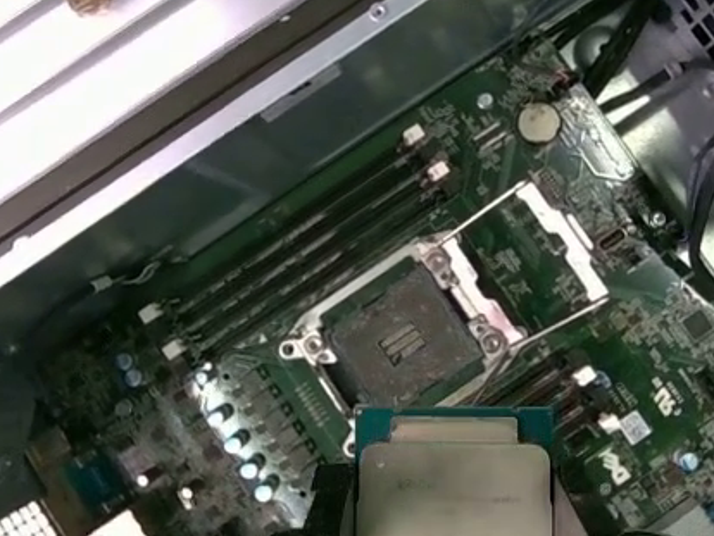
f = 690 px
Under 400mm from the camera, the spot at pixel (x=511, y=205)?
Yes.
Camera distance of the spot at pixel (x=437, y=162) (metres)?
I'd estimate 0.313m.
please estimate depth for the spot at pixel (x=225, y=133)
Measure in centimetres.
I'd estimate 18.6cm.
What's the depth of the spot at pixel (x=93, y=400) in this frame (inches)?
Its depth is about 13.5in.
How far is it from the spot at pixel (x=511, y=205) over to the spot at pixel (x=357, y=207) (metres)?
roughly 0.074m
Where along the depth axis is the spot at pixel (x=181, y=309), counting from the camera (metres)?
0.336m from the camera.
